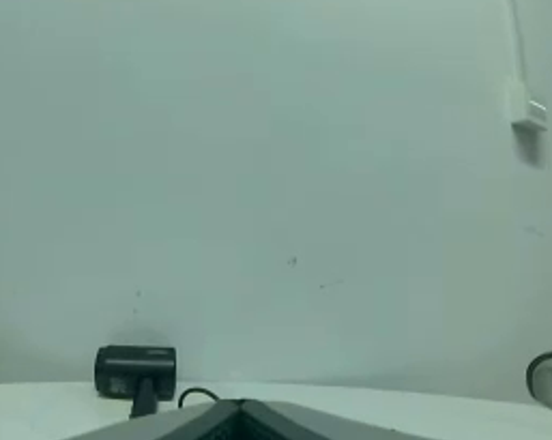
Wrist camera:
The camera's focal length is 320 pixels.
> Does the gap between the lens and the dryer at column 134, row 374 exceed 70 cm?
no
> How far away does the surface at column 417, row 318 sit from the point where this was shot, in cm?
It's about 57.4 cm away.
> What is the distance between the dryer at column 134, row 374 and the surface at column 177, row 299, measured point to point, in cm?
Around 13.1 cm.
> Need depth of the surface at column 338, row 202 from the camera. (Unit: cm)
About 53.2 cm from the camera.
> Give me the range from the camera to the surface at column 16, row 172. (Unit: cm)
40.9 cm, roughly.
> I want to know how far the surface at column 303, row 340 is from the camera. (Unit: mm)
522 mm.
